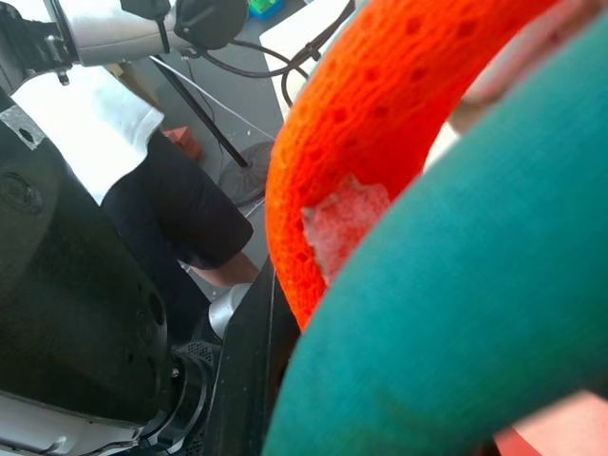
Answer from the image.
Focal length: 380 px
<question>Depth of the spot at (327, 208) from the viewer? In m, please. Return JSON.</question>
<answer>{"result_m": 0.063}</answer>
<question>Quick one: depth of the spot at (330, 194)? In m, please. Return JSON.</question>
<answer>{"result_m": 0.063}</answer>
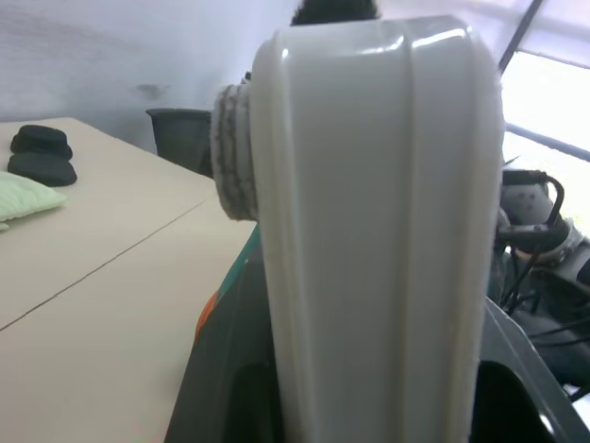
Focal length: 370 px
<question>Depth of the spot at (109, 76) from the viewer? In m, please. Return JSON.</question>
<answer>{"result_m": 0.874}</answer>
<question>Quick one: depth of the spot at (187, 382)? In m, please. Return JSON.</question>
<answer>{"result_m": 0.062}</answer>
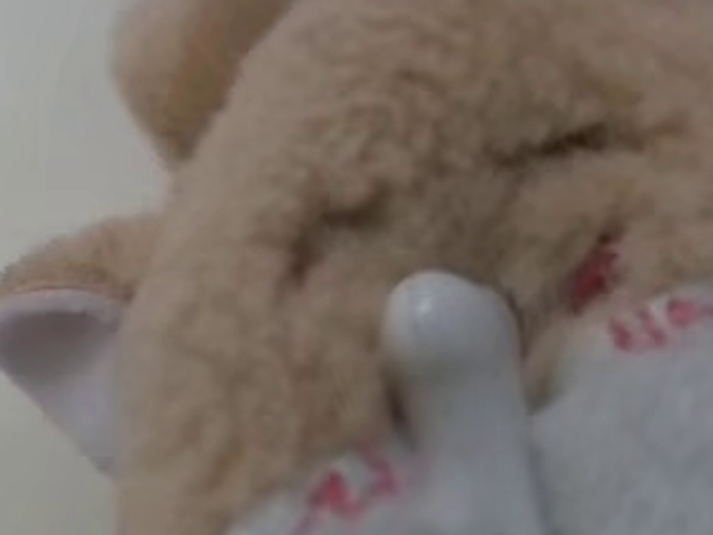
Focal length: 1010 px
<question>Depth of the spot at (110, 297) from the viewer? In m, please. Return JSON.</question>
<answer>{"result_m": 0.070}</answer>
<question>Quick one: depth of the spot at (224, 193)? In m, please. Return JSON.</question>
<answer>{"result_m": 0.065}</answer>
